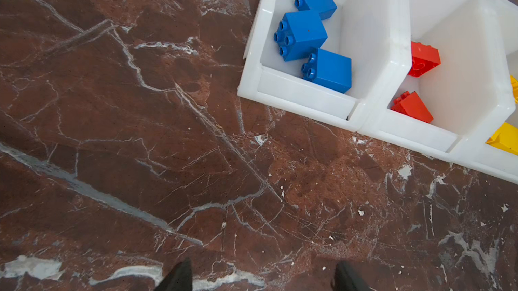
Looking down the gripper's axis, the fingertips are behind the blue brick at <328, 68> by 16.9cm.
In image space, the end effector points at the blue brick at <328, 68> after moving up.
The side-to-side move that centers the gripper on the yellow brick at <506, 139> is 29.5cm right.
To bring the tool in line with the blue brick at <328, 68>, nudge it right.
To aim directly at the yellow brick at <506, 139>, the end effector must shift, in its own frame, down.
